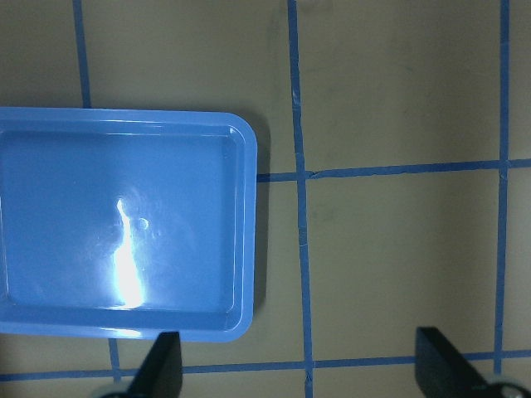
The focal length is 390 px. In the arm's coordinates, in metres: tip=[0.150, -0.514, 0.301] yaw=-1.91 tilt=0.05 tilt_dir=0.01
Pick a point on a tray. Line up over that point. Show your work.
Tray: at (128, 209)
Spot straight below the gripper: (282, 230)
Error right in the picture ≈ -0.186 m
Error up in the picture ≈ 0.031 m
Picture right, in the arm's axes = (cos(yaw), sin(yaw)) = (cos(-1.91), sin(-1.91)) = (-0.333, -0.943)
Picture up, in the arm's axes = (-sin(yaw), cos(yaw)) = (0.943, -0.333)
Move = error right × picture right + error up × picture up = -0.186 × (-0.333, -0.943) + 0.031 × (0.943, -0.333) = (0.091, 0.165) m
New position = tip + move = (0.150, -0.514) + (0.091, 0.165) = (0.241, -0.349) m
Length of the move = √(0.091² + 0.165²) = 0.188 m
Lined up to begin with (within 0.02 m)? 0.188 ≥ 0.02, so no
